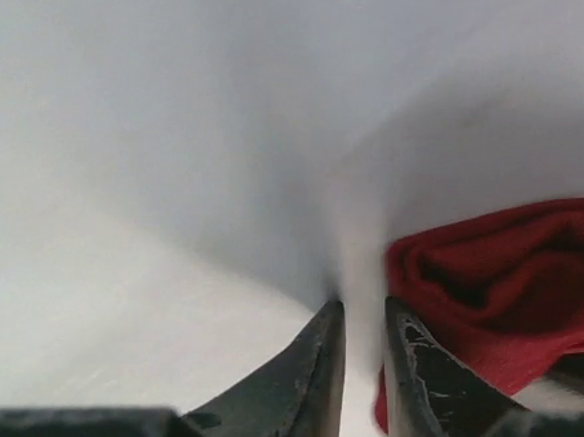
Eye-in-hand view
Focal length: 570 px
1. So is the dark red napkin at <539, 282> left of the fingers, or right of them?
Right
